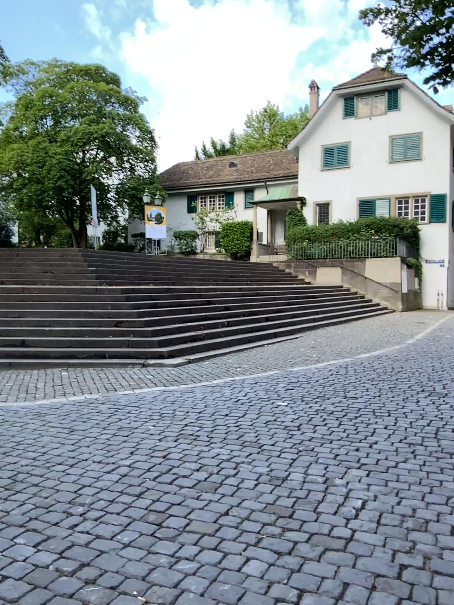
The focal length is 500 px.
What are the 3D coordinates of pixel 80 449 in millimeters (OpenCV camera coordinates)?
(-1246, 1253, 4234)

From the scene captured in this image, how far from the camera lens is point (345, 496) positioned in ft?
10.6

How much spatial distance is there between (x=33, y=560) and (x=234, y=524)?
3.54 ft

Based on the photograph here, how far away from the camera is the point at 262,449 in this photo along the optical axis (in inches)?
165

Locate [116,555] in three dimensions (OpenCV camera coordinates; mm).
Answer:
(-578, 1314, 2586)

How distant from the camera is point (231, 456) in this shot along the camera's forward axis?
4.02 m

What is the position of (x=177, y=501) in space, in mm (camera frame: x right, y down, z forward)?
(-322, 1276, 3193)

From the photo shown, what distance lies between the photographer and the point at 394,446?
412 cm

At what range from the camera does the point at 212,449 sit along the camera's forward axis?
422cm

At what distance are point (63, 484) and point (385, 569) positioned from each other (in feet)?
7.14

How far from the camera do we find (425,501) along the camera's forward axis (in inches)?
123

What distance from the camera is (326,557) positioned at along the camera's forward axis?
2543mm

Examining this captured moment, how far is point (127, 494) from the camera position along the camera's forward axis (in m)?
3.31

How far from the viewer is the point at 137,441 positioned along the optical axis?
4.43 m
